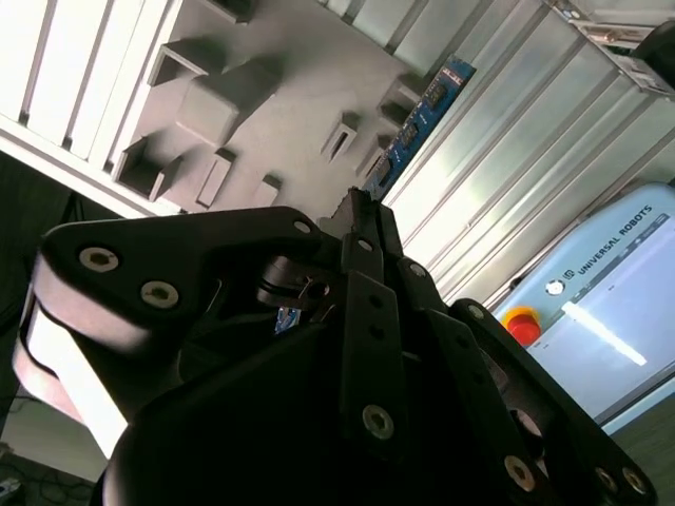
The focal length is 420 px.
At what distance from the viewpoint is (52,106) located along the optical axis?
14.33 inches

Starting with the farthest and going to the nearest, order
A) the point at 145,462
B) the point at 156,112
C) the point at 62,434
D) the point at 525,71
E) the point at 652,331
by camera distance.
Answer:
the point at 62,434, the point at 652,331, the point at 156,112, the point at 525,71, the point at 145,462

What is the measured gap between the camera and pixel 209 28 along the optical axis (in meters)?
0.321

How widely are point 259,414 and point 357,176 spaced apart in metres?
0.323

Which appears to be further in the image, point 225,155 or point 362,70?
point 225,155

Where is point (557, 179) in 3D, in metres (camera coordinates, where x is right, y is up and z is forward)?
(0.199, 0.063, 0.374)

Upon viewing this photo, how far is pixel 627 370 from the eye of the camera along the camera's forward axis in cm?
46.4

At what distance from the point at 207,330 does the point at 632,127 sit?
39.3 cm

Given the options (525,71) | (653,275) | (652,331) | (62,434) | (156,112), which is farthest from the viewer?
(62,434)

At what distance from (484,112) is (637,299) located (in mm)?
246

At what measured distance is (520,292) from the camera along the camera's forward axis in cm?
40.2

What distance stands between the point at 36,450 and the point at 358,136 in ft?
7.148

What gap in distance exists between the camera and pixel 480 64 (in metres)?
0.329

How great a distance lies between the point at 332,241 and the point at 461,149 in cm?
27.7

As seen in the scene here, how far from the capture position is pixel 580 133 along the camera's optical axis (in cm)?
35.2

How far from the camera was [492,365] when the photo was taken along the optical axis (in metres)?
0.113

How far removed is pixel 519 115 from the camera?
0.348 m

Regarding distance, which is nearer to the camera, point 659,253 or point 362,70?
point 362,70

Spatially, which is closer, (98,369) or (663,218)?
(98,369)

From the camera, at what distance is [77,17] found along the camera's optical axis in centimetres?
32.6

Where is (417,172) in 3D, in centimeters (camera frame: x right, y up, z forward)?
(7.3, 7.0, 37.8)

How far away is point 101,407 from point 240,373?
2.4 cm

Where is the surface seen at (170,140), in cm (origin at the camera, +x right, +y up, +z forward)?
(-14.7, 9.6, 36.8)
